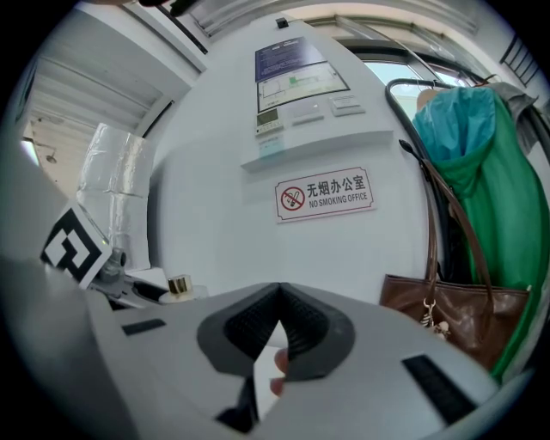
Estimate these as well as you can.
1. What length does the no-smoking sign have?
In the real world, the longest dimension of the no-smoking sign is about 0.246 m.
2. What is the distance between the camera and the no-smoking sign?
The estimated depth of the no-smoking sign from the camera is 0.312 m.
